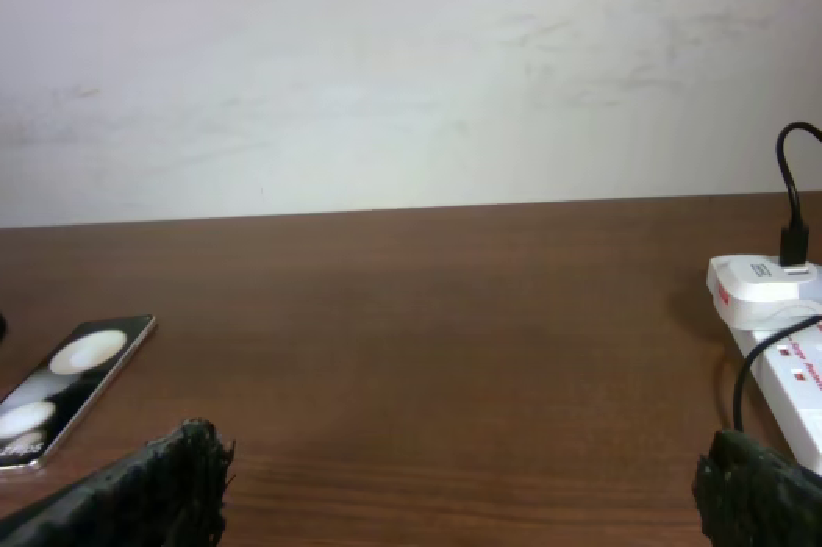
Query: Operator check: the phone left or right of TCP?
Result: left
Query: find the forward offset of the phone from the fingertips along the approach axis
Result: approximately 0.189m
